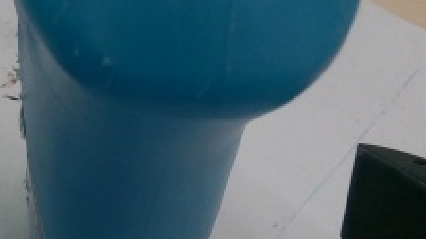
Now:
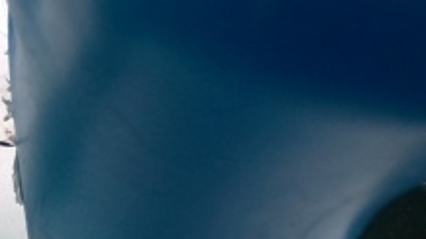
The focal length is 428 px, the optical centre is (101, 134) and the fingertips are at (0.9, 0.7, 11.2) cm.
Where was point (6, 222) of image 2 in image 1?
[9, 153]
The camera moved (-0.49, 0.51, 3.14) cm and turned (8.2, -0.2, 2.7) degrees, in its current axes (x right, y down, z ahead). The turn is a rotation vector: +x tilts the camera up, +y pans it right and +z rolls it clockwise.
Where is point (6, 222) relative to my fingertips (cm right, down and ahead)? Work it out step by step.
In image 1: (9, 153)
Lens distortion: small
Corrected for the turn = (9, 153) rotated by (-8.2, 0.2, -2.7) degrees = (11, 220)
Shift in x = 11 - 6 = 5 px, too small to triangulate
Estimated depth ≈ 17.9 cm
Right of the camera = (x - centre x) · depth / focal length = (6 - 101) · 17.9 / 428 = -4.0 cm
Down from the camera = (y - centre y) · depth / focal length = (222 - 134) · 17.9 / 428 = 3.7 cm
Offset = (right, down, depth) - fingertips = (-4.0, 3.7, 17.9) - (0.9, 0.7, 11.2) = (-4.9, 3.0, 6.7) cm
If I closed now, would that point be between the fingertips? no
